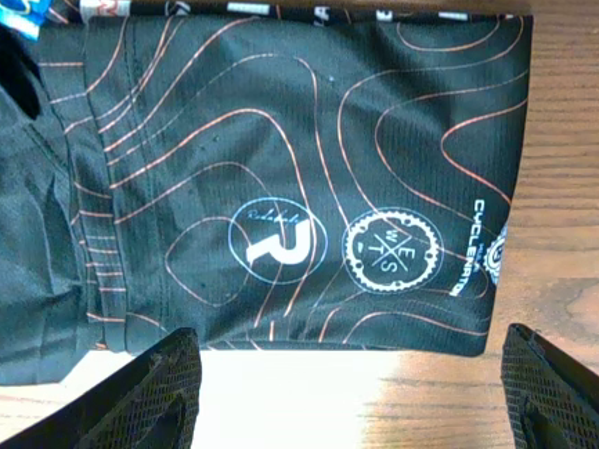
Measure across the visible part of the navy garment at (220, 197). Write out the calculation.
True size ~ 15.7 cm
Endpoints: (220, 14), (220, 348)
Size in the image = 348 - 14 = 334 px
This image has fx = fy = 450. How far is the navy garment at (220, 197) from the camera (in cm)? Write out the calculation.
Depth = focal length * true size / size in the image = 450 * 15.7 / 334 = 21.2 cm
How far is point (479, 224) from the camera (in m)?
0.200
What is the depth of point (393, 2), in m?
0.190
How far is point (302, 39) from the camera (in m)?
0.182
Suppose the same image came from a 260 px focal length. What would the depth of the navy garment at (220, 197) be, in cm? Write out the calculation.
Depth = focal length * true size / size in the image = 260 * 15.7 / 334 = 12.2 cm
